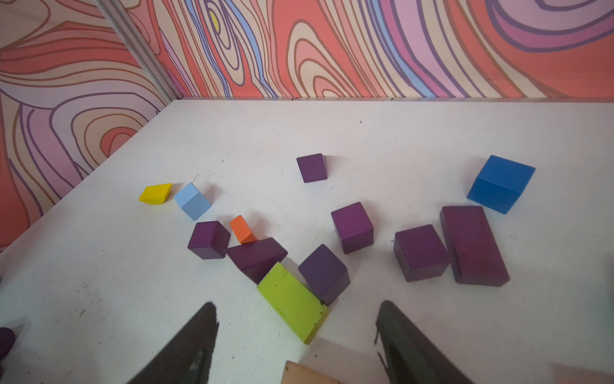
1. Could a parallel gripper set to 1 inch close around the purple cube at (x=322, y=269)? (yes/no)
no
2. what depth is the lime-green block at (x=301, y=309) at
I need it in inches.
~7.0 inches
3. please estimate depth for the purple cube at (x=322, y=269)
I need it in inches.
~7.0 inches
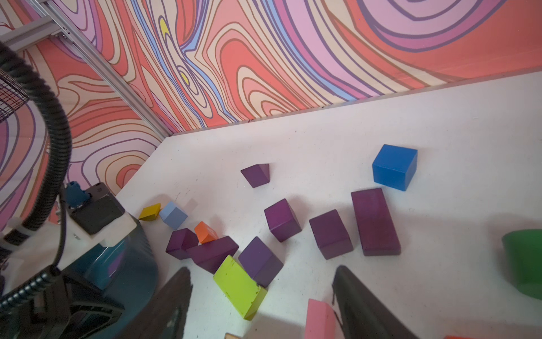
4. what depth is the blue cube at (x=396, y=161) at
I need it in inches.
~7.5 inches
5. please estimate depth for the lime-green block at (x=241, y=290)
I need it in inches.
~7.9 inches
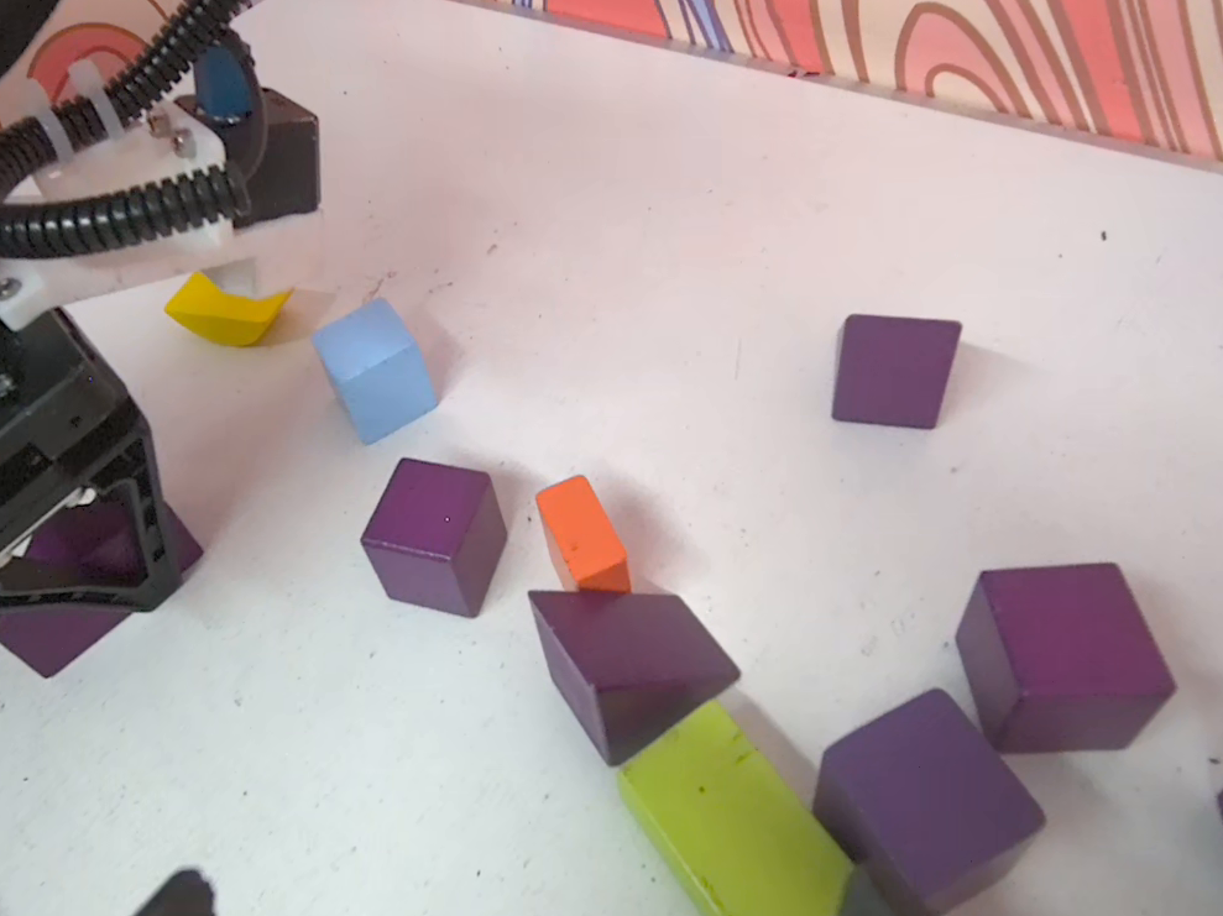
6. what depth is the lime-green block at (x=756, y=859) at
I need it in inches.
~7.0 inches
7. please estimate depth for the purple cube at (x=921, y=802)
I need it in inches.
~6.5 inches
